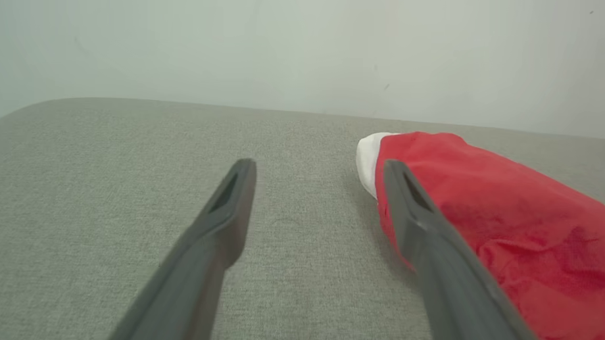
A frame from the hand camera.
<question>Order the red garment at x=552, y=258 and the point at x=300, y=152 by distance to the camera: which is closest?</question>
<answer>the red garment at x=552, y=258</answer>
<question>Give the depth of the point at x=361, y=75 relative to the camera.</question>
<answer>614 mm</answer>
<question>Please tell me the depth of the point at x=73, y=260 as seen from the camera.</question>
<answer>222 mm</answer>
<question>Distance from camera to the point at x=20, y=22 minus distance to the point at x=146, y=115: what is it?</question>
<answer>123 mm</answer>
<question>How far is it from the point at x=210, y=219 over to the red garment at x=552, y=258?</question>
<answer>250 mm</answer>
